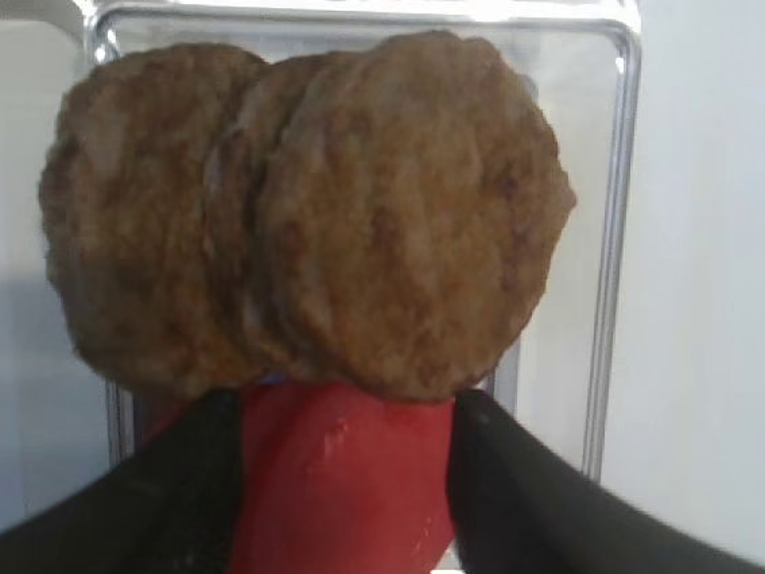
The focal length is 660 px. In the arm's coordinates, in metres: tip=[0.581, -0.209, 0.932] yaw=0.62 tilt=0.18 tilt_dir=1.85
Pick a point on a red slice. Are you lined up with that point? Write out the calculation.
Red slice: at (348, 531)
Where the gripper would land: (338, 381)
Gap right in the image ≈ 0.004 m
Gap up in the image ≈ -0.058 m
Image right, in the arm's axes = (cos(yaw), sin(yaw)) = (cos(0.62), sin(0.62)) = (0.814, 0.581)
Image up, in the arm's axes = (-sin(yaw), cos(yaw)) = (-0.581, 0.814)
Move = gap right * image right + gap up * image up = 0.004 * (0.814, 0.581) + (-0.058) * (-0.581, 0.814) = (0.037, -0.045) m
Target = tip + move = (0.581, -0.209) + (0.037, -0.045) = (0.618, -0.254) m
Distance to move = sqrt(0.037^2 + (-0.045)^2) = 0.058 m
Lined up (within 0.02 m)? 0.058 >= 0.02, so no
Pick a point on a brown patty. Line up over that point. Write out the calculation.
Brown patty: at (138, 127)
Where the gripper would land: (338, 381)
Gap right in the image ≈ -0.044 m
Gap up in the image ≈ 0.057 m
Image right, in the arm's axes = (cos(yaw), sin(yaw)) = (cos(0.62), sin(0.62)) = (0.814, 0.581)
Image up, in the arm's axes = (-sin(yaw), cos(yaw)) = (-0.581, 0.814)
Move = gap right * image right + gap up * image up = -0.044 * (0.814, 0.581) + 0.057 * (-0.581, 0.814) = (-0.069, 0.021) m
Target = tip + move = (0.581, -0.209) + (-0.069, 0.021) = (0.512, -0.188) m
Distance to move = sqrt((-0.069)^2 + 0.021^2) = 0.072 m
Already lined up (within 0.02 m)? 0.072 >= 0.02, so no
